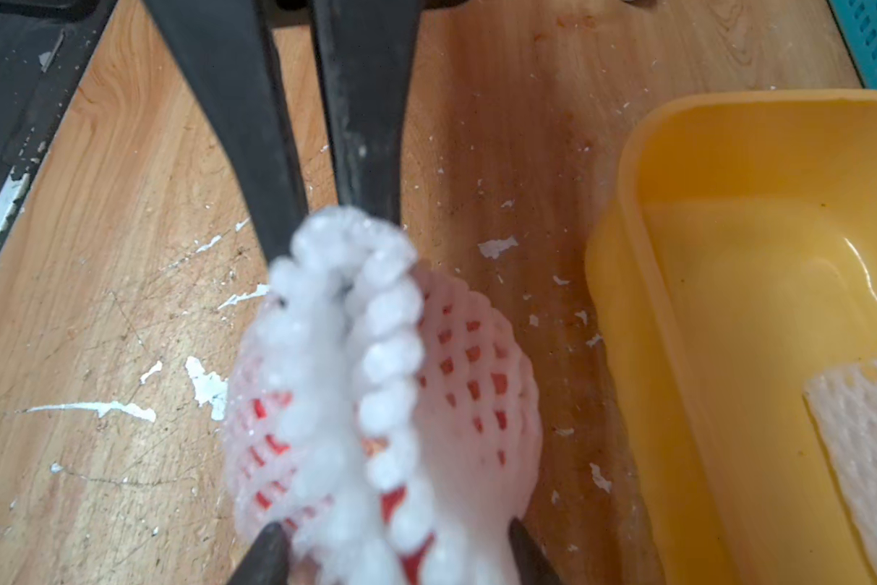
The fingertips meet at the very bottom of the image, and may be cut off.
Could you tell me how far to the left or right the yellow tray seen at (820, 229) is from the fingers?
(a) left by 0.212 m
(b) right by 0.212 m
(b)
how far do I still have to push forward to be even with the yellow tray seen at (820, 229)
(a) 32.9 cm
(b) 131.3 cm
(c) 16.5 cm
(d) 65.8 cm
(c)
